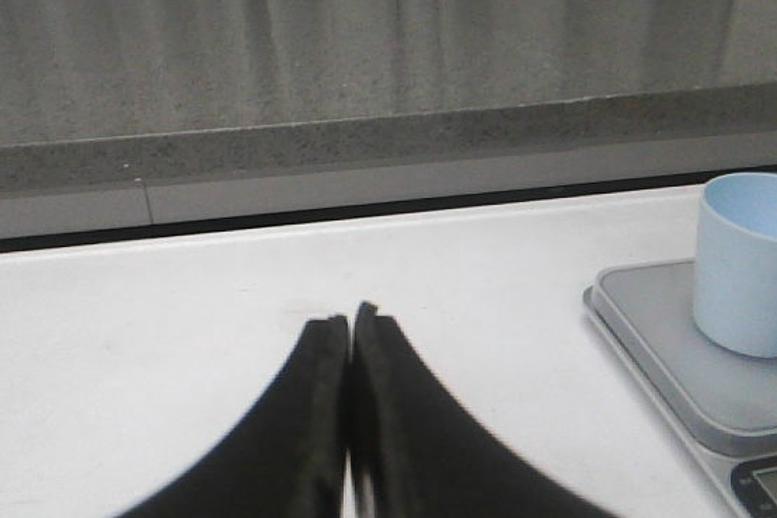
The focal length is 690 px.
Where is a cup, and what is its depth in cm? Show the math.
Position in the image: (745, 266)
Edge pixels: (744, 173), (744, 353)
Span in pixels = 353 - 173 = 180 px
Physical span ≈ 9.9 cm
Distance = focal length × physical span / span in pixels = 690 × 9.9 / 180 = 38.0 cm
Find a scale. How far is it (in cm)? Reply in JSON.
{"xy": [727, 402], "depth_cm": 35.2}
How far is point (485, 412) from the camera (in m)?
0.402
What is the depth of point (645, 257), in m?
0.534
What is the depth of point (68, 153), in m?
0.539
